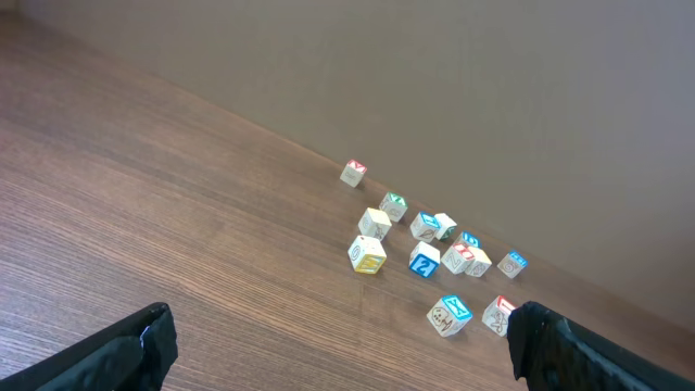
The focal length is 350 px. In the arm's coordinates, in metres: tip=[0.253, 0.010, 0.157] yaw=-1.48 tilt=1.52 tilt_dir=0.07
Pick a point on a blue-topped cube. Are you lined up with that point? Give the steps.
Blue-topped cube: at (450, 315)
Where the gripper would land, going straight down: below the image
Gap right in the image ≈ 0.193 m
Gap up in the image ≈ 0.197 m
Image right, in the arm's axes = (cos(yaw), sin(yaw)) = (cos(-1.48), sin(-1.48)) = (0.091, -0.996)
Image up, in the arm's axes = (-sin(yaw), cos(yaw)) = (0.996, 0.091)
Move = gap right × image right + gap up × image up = 0.193 × (0.091, -0.996) + 0.197 × (0.996, 0.091) = (0.214, -0.174) m
Target = tip + move = (0.253, 0.010) + (0.214, -0.174) = (0.467, -0.164) m
Distance to move = √(0.214² + (-0.174)²) = 0.276 m
Lined up (within 0.02 m)? 0.276 ≥ 0.02, so no
